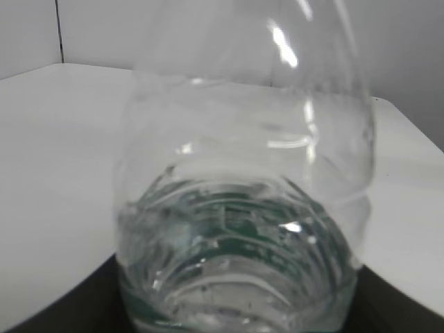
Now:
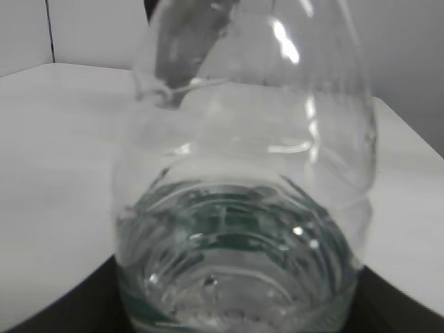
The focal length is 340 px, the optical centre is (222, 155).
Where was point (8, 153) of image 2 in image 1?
[16, 153]
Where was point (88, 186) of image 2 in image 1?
[94, 187]
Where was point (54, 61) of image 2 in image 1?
[63, 61]
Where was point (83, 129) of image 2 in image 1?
[90, 129]
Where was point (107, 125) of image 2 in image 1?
[114, 125]
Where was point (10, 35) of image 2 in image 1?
[19, 34]
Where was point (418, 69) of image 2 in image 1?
[427, 73]
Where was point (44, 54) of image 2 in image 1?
[53, 54]
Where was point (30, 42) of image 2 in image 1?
[39, 42]
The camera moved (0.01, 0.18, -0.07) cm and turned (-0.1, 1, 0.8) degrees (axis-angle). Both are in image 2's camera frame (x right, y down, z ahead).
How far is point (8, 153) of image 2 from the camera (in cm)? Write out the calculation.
In image 1: (16, 153)
Lens distortion: small
With the camera's turn undone = (16, 153) rotated by (0.1, -1, -0.8) degrees = (8, 155)
Shift in y = 155 - 153 = 2 px, too small to triangulate
Depth ≈ 29.8 cm
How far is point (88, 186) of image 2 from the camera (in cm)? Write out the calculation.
In image 1: (94, 187)
Lens distortion: small
With the camera's turn undone = (94, 187) rotated by (0.1, -1, -0.8) degrees = (88, 188)
Shift in y = 188 - 186 = 2 px, too small to triangulate
Depth ≈ 26.0 cm
